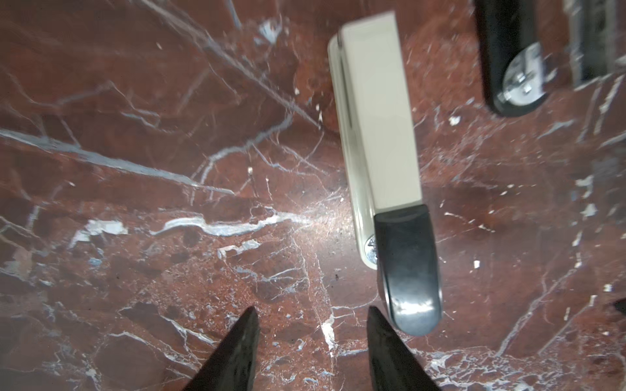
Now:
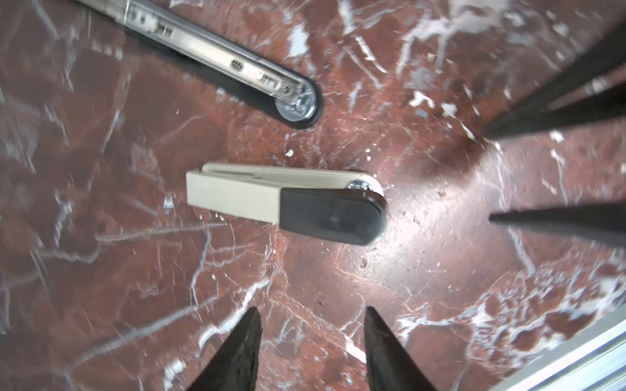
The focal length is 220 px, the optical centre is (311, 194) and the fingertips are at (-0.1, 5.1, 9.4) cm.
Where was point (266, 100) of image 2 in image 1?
[507, 39]
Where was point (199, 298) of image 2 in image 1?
[210, 176]
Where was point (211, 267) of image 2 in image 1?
[257, 158]
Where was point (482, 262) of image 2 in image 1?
[480, 330]
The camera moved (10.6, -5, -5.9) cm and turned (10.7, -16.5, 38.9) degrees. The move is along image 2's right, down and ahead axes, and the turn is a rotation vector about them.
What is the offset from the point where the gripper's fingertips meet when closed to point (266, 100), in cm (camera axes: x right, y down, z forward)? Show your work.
In image 1: (507, 39)
Lens distortion: small
Corrected for the turn = (507, 39) rotated by (-10.7, 16.5, -38.9) degrees = (442, -45)
Parallax in x = 442 - 266 = 176 px
Pixels from centre = 442 - 311 = 131 px
Depth = (focal length · move right - pixels from centre · move ahead) / parallax = (220 · 10.6 - 131 · (-5.9)) / 176 = (2332 - (-772.9)) / 176 = 3104.9 / 176 = 17.6 cm
Right of the camera ≈ -3.6 cm
Down from the camera ≈ -7.1 cm
From the fingertips = (right, down, depth) - fingertips = (-3.6, -7.1, 17.6) - (-0.1, 5.1, 9.4) = (-3.5, -12.2, 8.2) cm
Would the fingertips close on that exact spot? no
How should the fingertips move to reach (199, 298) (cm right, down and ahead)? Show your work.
In image 1: (210, 176)
Lens distortion: small
Corrected for the turn = (210, 176) rotated by (-10.7, 16.5, -38.9) degrees = (297, 258)
Parallax in x = 297 - 199 = 98 px
Pixels from centre = 297 - 311 = -14 px
Depth = (focal length · move right - pixels from centre · move ahead) / parallax = (220 · 10.6 - (-14) · (-5.9)) / 98 = (2332 - 82.6) / 98 = 2249.4 / 98 = 23.0 cm
Right of the camera ≈ -11.8 cm
Down from the camera ≈ 10.2 cm
From the fingertips = (right, down, depth) - fingertips = (-11.8, 10.2, 23.0) - (-0.1, 5.1, 9.4) = (-11.7, 5.1, 13.6) cm
Would the fingertips close on that exact spot? no
